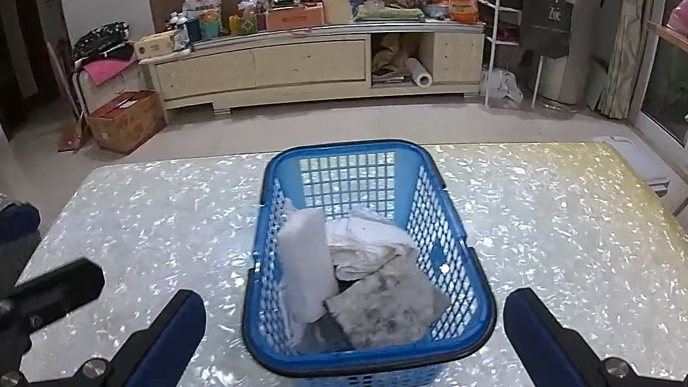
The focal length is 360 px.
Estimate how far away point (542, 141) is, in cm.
150.2
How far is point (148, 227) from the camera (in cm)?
50.0
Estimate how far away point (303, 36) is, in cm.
154.4
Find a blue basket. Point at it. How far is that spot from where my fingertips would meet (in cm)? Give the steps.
Where the fingertips would meet: pixel (358, 285), depth ≈ 12.9 cm
Blue basket: pixel (390, 176), depth ≈ 41.9 cm
Forward = object depth - fingertip depth = 41.9 - 12.9 = 29.0 cm
Right of the fingertips ≈ 3.9 cm
Down from the fingertips ≈ -4.9 cm
Straight-line distance = sqrt(forward^2 + right^2 + down^2) = sqrt(29.0^2 + 3.9^2 + (-4.9)^2) = 29.7 cm
